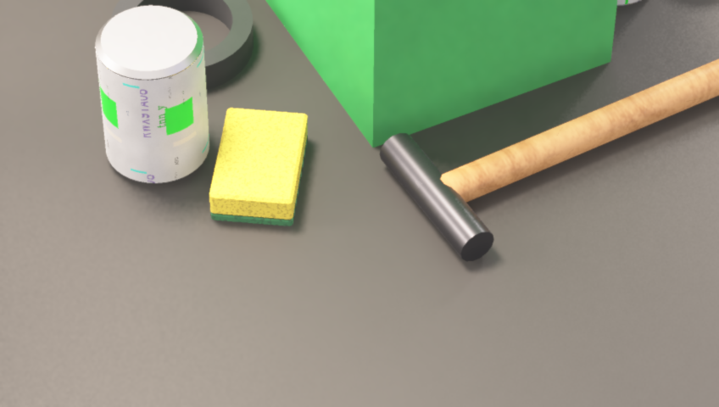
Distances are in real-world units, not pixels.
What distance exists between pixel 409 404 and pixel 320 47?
12.51 inches

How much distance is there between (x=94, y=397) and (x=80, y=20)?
36.7cm

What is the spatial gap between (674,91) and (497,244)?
0.186m

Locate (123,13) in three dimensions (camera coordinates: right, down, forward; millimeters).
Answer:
(-164, -132, 1676)

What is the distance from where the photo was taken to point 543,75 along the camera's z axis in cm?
177.9

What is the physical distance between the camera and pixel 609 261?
1666 mm

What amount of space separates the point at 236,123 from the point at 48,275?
0.582 ft

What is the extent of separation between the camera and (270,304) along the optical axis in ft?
5.374

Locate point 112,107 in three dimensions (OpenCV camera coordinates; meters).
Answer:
(-0.171, -0.066, 1.670)

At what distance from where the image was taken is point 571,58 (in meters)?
1.780

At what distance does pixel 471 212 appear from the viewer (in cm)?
166.5

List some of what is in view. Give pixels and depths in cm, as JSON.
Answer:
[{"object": "sponge", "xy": [259, 167], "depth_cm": 169.1}, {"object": "can", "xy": [153, 94], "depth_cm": 164.7}]

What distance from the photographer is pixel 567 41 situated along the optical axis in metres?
1.765

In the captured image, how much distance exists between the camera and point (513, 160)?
1.700 m

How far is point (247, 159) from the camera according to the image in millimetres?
1696
